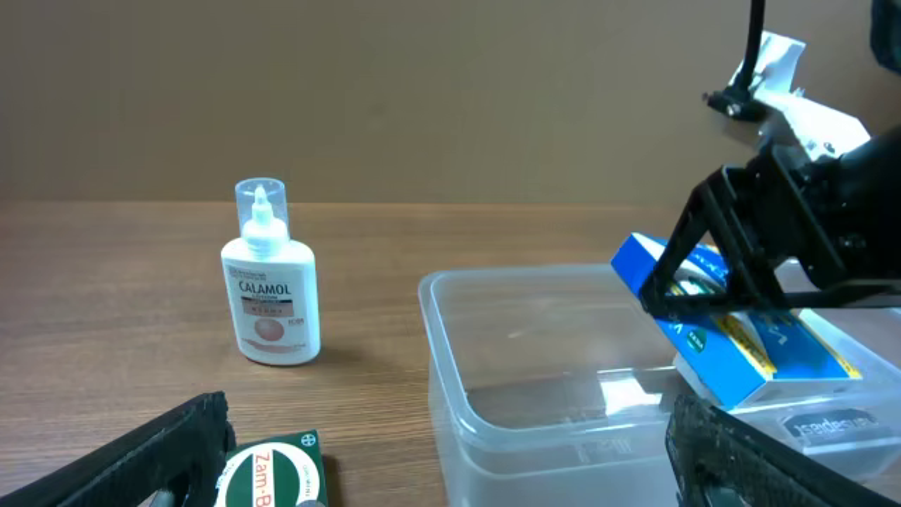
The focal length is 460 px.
Q: In the image, is the container at (558, 385) up or down from the green Zam-Buk box at (273, 473)?
A: up
Q: Okay, so there's the container at (558, 385). Is the green Zam-Buk box at (273, 473) closer to the camera than that, or farther?
A: closer
Q: in the image, relative to the container at (558, 385), is the small Calamol bottle left or right?
A: left
Q: If you use the container at (558, 385) as a reference, is the green Zam-Buk box at (273, 473) on the left or the right in the photo?
A: left
Q: To reach the small Calamol bottle in this image, which way should the container at (558, 385) go vertically?
A: up
